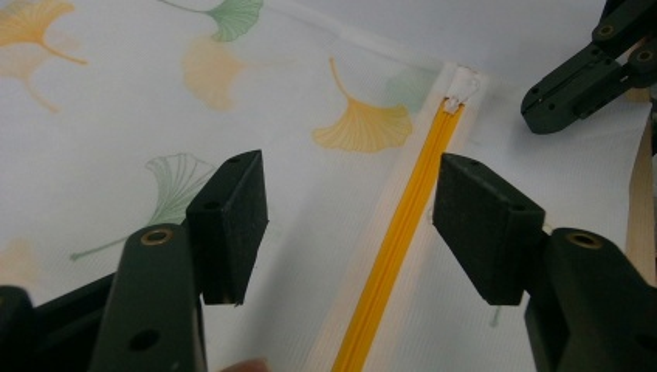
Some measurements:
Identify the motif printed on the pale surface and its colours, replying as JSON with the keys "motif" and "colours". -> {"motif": "fan-shaped leaves with long stems", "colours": ["yellow-orange", "green"]}
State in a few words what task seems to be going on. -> Handling a zippered fabric item
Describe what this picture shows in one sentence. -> Black gripper jaws are held open over a white, leaf-printed sheet with a yellow zipper-like strip running along it, and another black gripper is partly visible at the upper right.
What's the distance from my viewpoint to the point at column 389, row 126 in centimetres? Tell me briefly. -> Maybe 16.9 cm.
